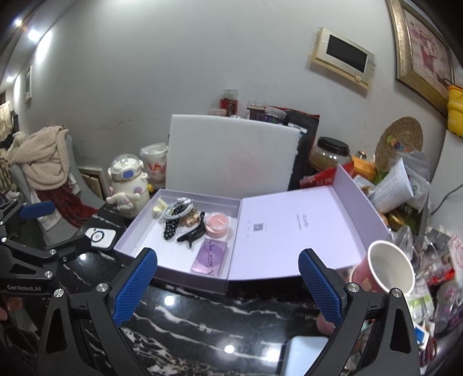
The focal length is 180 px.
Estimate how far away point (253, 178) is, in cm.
42.1
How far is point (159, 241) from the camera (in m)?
0.375
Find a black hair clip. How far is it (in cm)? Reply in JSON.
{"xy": [198, 231], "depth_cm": 38.3}
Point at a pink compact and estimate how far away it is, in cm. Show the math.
Position in the image: (216, 222)
Edge pixels: (205, 225), (228, 225)
Apparent size = 228 - 205 = 23 px
Actual size: about 5.2 cm
Depth = focal length * actual size / apparent size = 180 * 5.2 / 23 = 40.7 cm
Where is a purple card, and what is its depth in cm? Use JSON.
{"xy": [208, 261], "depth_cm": 32.4}
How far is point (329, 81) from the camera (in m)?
0.433
